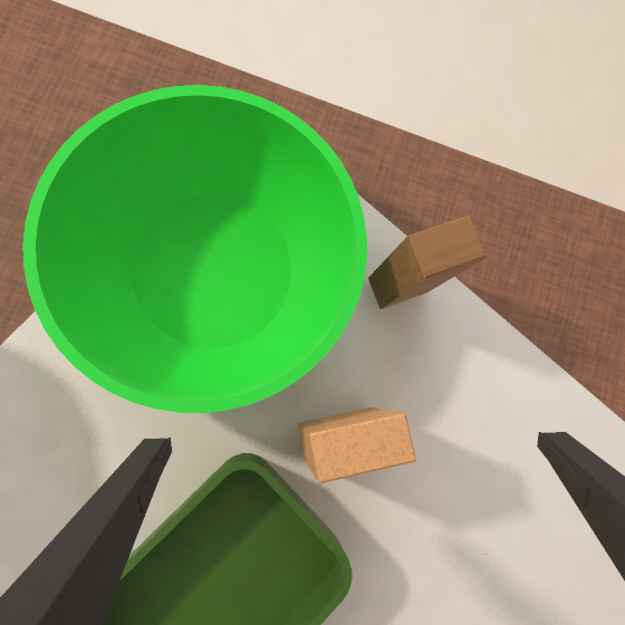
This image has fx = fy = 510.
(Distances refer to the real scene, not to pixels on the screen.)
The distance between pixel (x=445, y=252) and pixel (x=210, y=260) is 11.4 cm.
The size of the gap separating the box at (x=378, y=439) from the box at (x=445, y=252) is 4.8 cm.
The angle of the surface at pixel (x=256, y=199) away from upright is 51°.
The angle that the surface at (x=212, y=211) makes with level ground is 0°.
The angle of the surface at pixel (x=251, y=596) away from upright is 90°.
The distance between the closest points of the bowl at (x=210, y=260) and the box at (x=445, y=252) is 1.1 cm.
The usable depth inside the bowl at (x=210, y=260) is 4.8 cm.
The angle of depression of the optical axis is 80°.
